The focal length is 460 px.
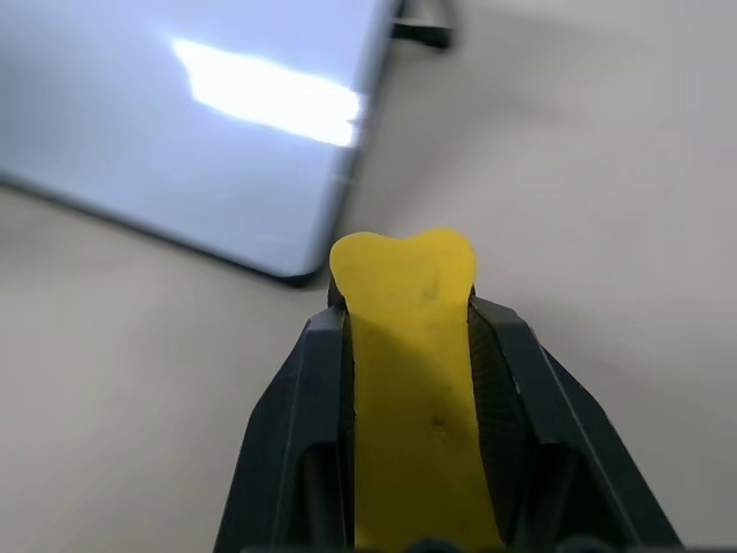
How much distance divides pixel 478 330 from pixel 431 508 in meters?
0.032

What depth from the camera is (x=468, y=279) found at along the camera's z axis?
9.7cm

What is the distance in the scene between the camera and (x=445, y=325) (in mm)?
90

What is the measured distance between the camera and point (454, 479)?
0.080 metres

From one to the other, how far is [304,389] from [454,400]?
32mm

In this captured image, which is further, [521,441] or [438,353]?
[438,353]

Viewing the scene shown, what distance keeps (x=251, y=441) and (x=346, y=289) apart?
0.040 metres

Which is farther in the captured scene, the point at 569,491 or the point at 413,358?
the point at 413,358

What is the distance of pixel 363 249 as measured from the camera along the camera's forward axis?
0.327ft

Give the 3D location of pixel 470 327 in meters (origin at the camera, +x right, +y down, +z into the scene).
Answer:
(0.021, 0.010, 0.089)

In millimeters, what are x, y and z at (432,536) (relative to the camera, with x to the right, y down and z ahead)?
(12, 44, 75)

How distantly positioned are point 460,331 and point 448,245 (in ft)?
0.072

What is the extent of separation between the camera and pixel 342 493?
64 mm

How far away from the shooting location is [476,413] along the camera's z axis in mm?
84

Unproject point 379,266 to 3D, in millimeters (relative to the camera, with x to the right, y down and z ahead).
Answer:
(4, -2, 96)

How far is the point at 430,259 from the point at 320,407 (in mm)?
46

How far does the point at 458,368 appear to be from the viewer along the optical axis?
8.7cm

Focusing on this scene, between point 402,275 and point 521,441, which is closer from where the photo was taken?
point 521,441

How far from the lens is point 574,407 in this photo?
0.065 m

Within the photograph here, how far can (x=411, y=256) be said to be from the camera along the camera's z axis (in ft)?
0.323
